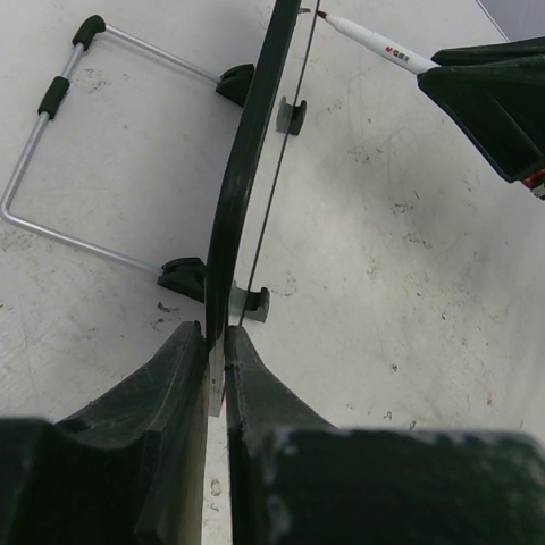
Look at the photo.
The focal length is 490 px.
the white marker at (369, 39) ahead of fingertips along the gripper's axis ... 21.0 cm.
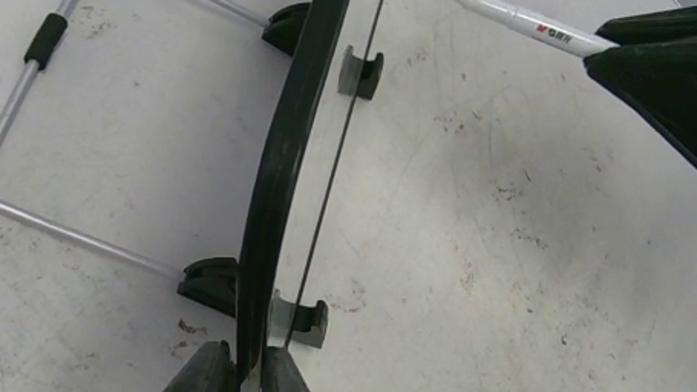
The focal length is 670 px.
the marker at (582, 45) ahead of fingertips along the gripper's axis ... 17.6 cm.
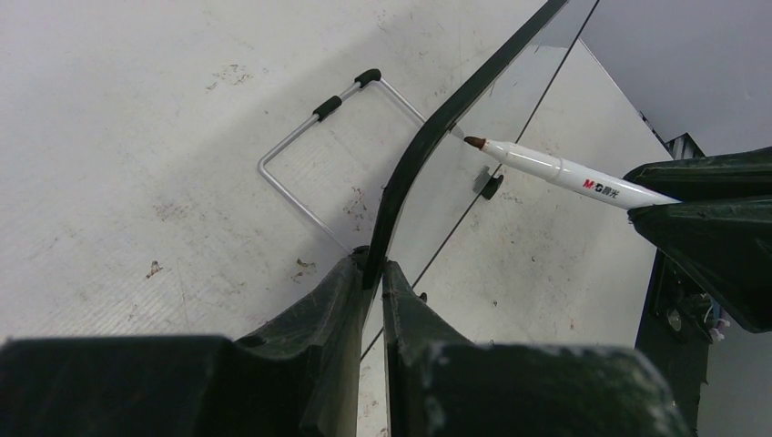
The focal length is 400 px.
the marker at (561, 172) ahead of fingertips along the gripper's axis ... 2.1 cm.
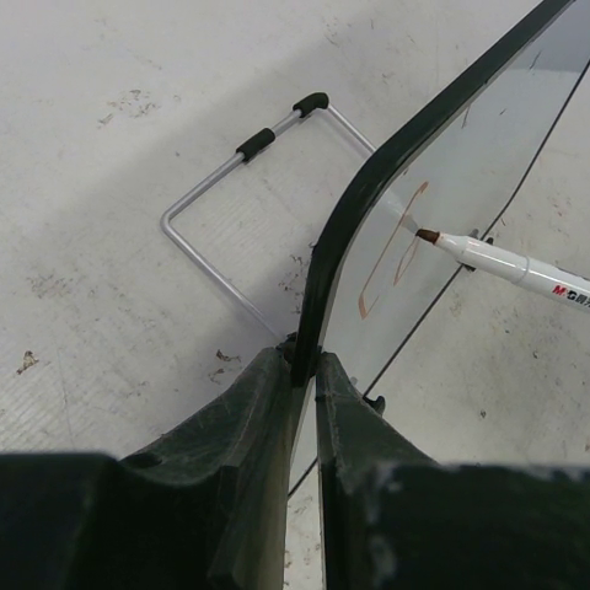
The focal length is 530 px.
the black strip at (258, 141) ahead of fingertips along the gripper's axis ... 21.0 cm.
